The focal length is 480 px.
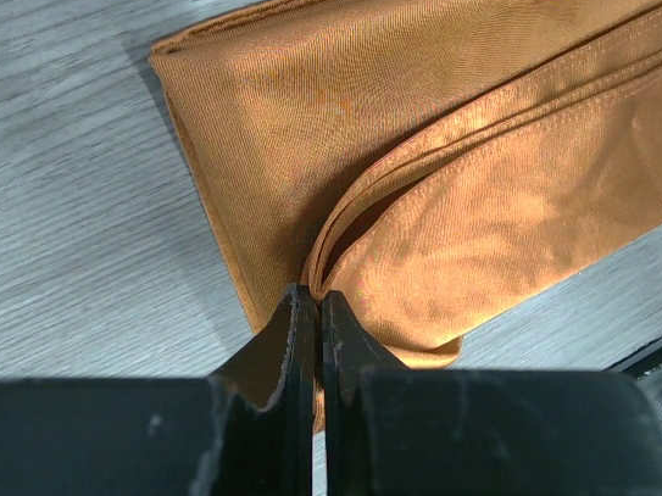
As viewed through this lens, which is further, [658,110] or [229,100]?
[658,110]

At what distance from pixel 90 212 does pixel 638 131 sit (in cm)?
22.6

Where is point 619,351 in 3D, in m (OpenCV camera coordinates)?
(0.195, 0.070, 0.323)

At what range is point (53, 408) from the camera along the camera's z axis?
3.3 cm

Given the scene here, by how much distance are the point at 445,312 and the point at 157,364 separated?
0.118 meters

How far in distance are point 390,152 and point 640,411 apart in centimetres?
13.6

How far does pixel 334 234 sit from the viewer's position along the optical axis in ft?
0.539

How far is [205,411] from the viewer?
0.110 feet

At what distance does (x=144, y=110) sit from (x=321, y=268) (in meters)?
0.073

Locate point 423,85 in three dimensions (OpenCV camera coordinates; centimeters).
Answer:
(3.1, -5.4, 15.7)

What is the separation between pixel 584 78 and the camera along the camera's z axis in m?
0.187

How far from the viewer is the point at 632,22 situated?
0.596 ft

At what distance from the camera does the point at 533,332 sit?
266 mm

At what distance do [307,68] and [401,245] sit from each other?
0.076 metres

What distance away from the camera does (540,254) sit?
0.222m

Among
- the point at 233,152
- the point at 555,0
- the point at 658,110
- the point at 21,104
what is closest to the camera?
the point at 21,104

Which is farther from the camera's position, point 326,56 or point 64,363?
point 64,363

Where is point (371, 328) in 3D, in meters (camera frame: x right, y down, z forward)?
(0.016, 0.032, 0.191)

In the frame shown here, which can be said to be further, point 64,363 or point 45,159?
point 64,363

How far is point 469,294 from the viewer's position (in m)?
0.210

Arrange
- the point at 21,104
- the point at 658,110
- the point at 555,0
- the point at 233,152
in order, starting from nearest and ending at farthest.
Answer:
1. the point at 21,104
2. the point at 233,152
3. the point at 555,0
4. the point at 658,110

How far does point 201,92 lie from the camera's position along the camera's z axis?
12.6cm
